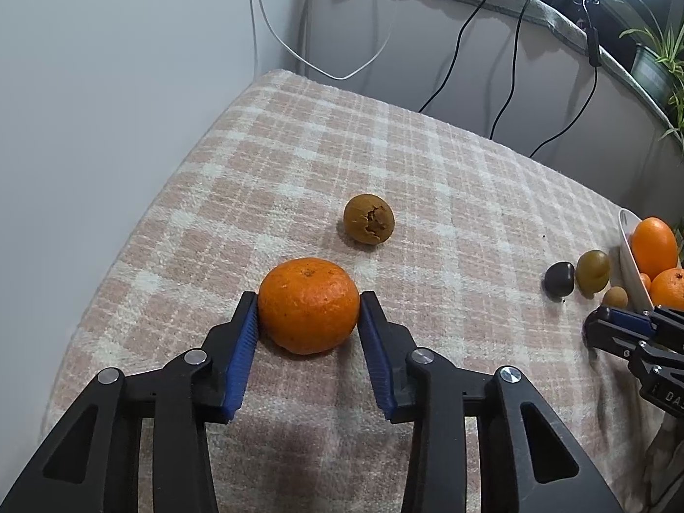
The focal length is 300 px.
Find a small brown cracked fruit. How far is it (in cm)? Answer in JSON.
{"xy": [368, 218], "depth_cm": 14.7}
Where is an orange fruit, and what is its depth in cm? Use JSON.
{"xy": [308, 300], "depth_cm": 10.1}
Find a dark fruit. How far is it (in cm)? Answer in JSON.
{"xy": [560, 276], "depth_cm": 14.5}
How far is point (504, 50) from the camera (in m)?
0.334
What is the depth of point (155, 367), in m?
0.100
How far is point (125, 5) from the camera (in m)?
0.080
